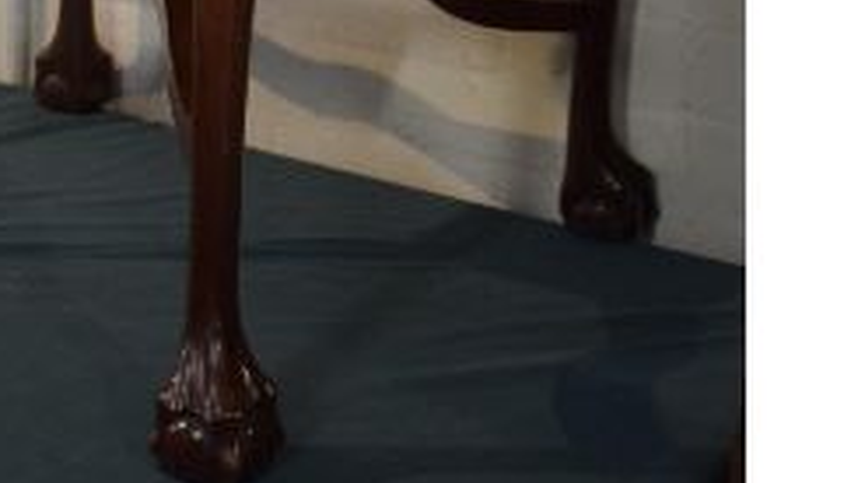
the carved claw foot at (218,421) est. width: 0.08m
